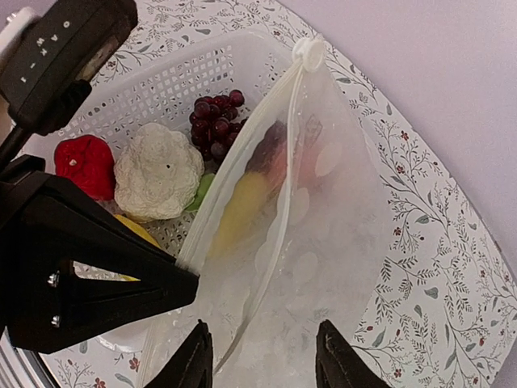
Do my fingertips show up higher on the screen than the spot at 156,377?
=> Yes.
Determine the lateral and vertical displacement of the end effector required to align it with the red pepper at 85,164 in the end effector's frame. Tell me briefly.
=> Approximately 0.185 m to the left and 0.007 m up.
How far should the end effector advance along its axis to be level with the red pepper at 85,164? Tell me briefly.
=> Looks like 0.178 m.
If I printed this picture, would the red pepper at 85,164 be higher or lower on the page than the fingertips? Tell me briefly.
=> The red pepper at 85,164 is higher in the picture.
